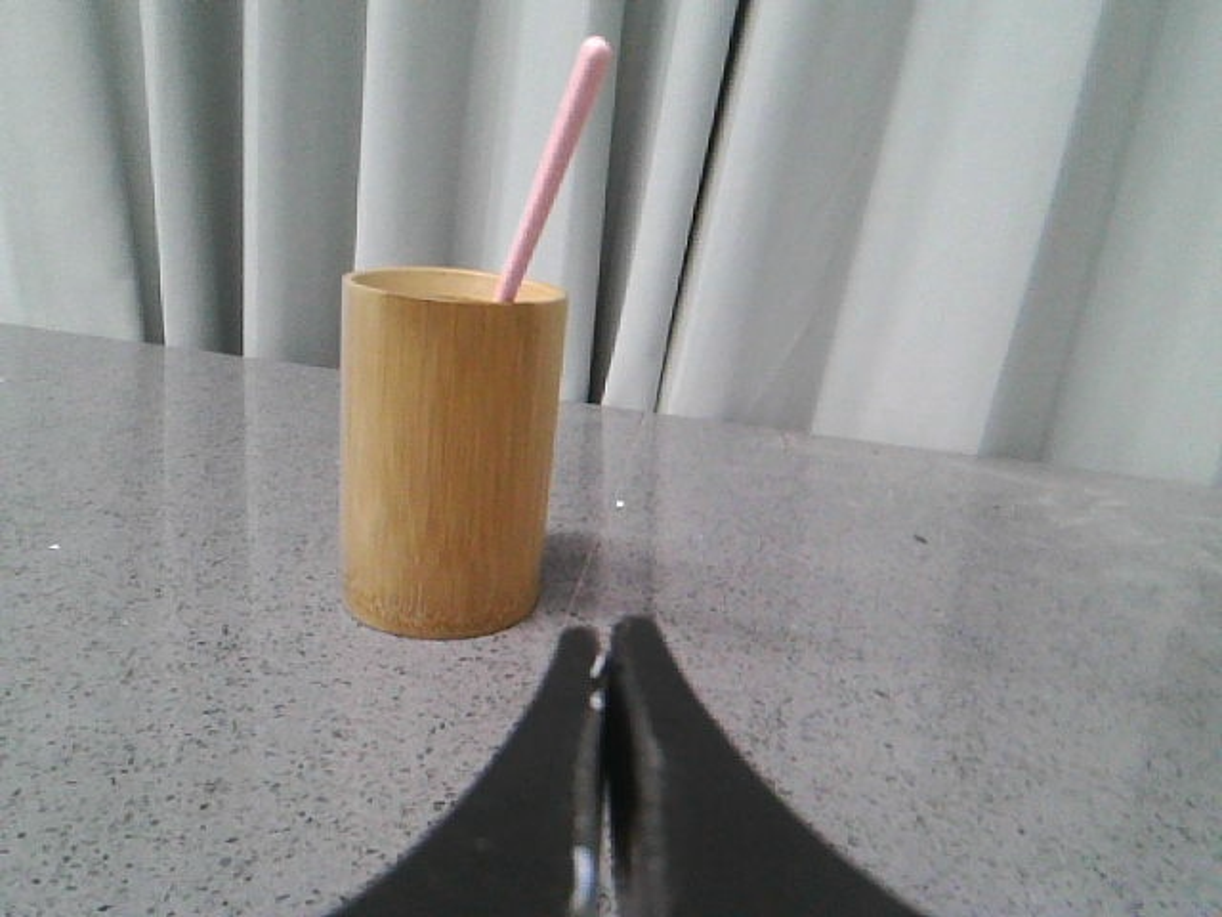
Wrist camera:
- depth to the bamboo holder: 31.8 cm
- grip width for the bamboo holder: 7.6 cm
- the bamboo holder end-to-end length: 14.7 cm
